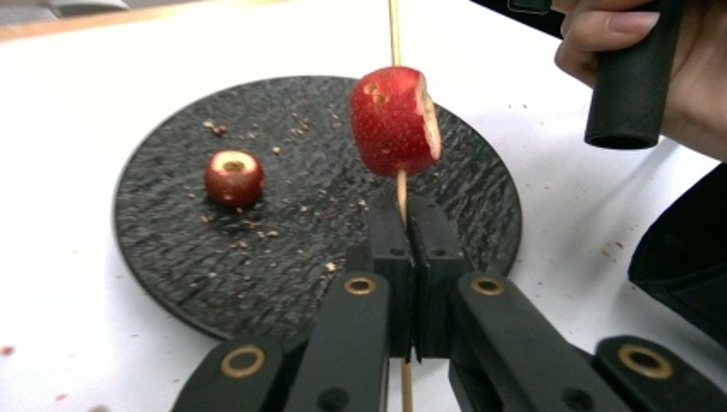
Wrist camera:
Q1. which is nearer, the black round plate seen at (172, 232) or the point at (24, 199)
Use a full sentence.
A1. For the black round plate seen at (172, 232) versus the point at (24, 199), closer to the camera is the black round plate seen at (172, 232).

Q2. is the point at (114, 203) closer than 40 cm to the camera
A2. yep

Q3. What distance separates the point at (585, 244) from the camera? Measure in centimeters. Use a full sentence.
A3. The point at (585, 244) is at a depth of 21.6 cm.

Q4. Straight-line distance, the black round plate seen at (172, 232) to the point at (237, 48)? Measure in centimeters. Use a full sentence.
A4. The actual distance between the black round plate seen at (172, 232) and the point at (237, 48) is close to 23.6 cm.

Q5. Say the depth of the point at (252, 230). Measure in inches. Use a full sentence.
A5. In camera coordinates, the point at (252, 230) has a depth of 7.3 in.

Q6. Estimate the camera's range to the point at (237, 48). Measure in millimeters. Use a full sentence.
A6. The estimated depth of the point at (237, 48) from the camera is 343 mm.

